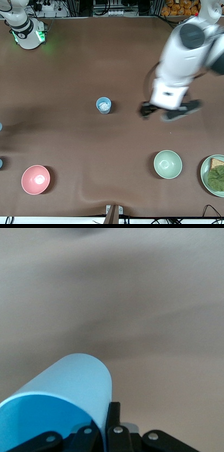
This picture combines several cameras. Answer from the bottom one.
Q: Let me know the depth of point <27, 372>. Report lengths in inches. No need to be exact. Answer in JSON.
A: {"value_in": 13}
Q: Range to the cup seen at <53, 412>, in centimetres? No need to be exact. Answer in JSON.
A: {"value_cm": 20}
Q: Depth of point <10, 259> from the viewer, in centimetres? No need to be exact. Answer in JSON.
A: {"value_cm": 27}
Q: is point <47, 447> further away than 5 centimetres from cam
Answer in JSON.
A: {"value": true}
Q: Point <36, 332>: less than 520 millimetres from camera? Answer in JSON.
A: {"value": true}
